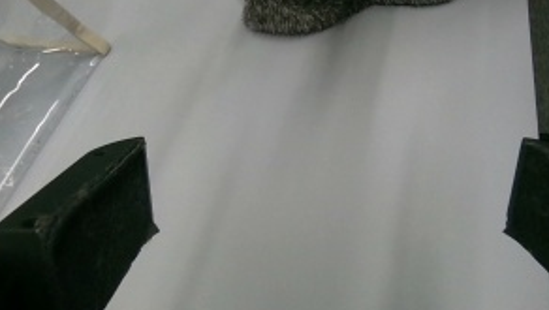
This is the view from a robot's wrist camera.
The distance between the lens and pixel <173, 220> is 235mm.
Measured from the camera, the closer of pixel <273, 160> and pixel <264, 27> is pixel <273, 160>.
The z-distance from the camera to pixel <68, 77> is 311mm.
